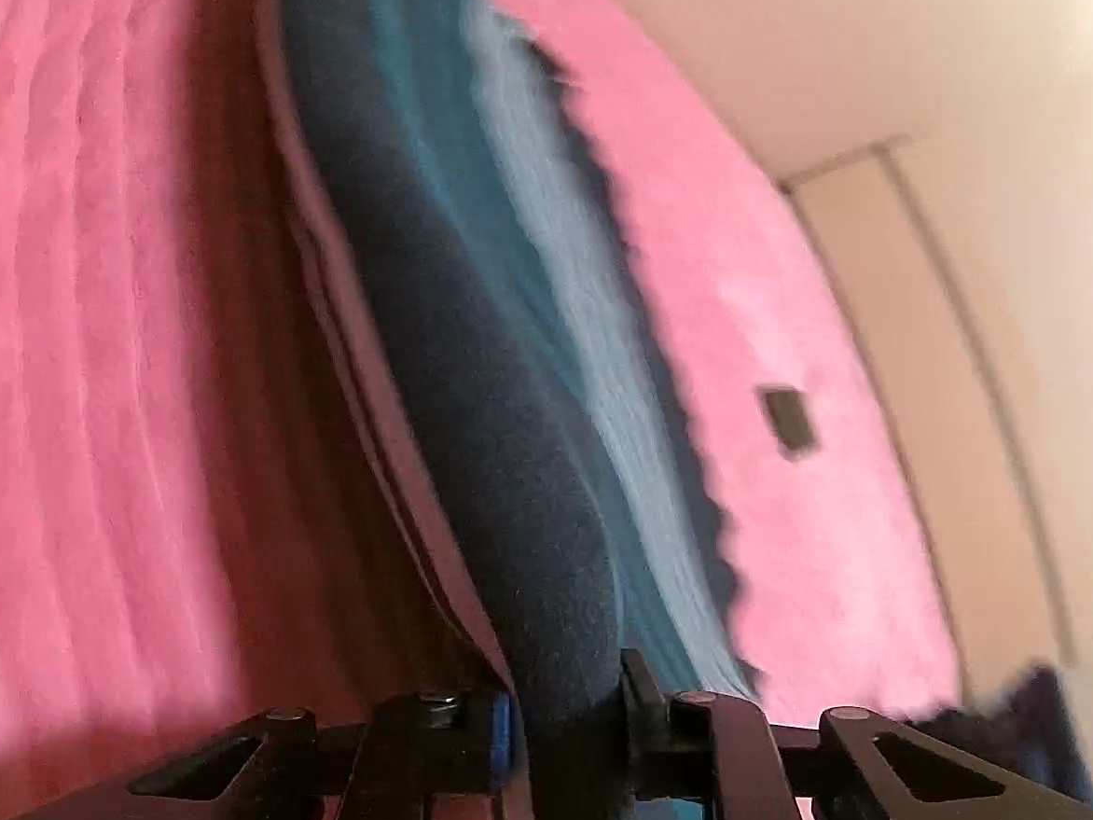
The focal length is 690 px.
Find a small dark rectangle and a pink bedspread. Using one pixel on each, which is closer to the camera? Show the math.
Small dark rectangle: pixel (783, 405), depth ≈ 66.7 cm
Pink bedspread: pixel (151, 539), depth ≈ 12.6 cm
Compare the depths: 12.6 < 66.7
Closer to the camera: pink bedspread
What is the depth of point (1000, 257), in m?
1.298
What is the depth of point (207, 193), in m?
0.163
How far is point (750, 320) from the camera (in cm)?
67.1
